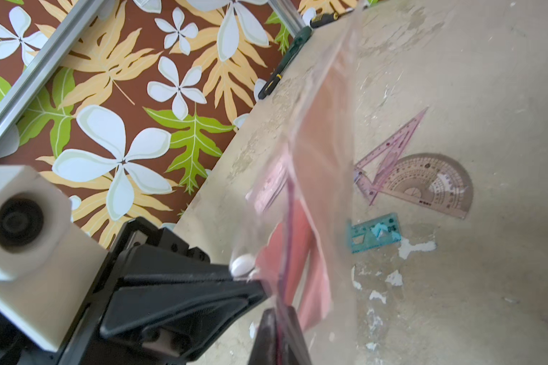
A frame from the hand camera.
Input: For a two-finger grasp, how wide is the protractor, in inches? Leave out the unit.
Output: 2.2
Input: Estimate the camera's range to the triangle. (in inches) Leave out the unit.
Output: 11.7
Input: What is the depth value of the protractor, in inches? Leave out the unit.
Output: 9.7
